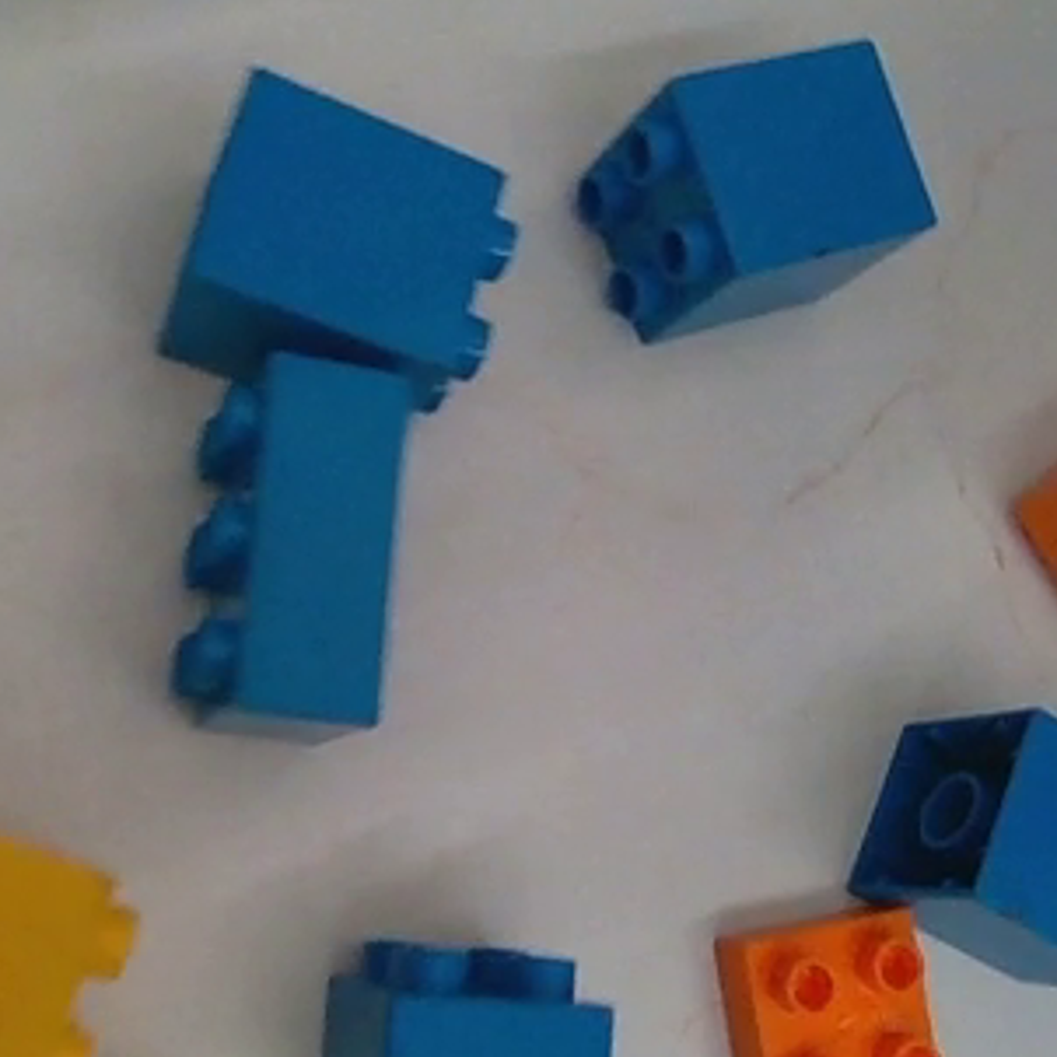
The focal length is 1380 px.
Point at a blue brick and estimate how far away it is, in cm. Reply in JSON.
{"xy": [351, 239], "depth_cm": 18.5}
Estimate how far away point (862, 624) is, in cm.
23.7
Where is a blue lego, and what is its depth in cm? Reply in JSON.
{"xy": [764, 180], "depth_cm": 20.5}
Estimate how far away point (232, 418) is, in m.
0.186
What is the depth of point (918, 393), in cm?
24.7
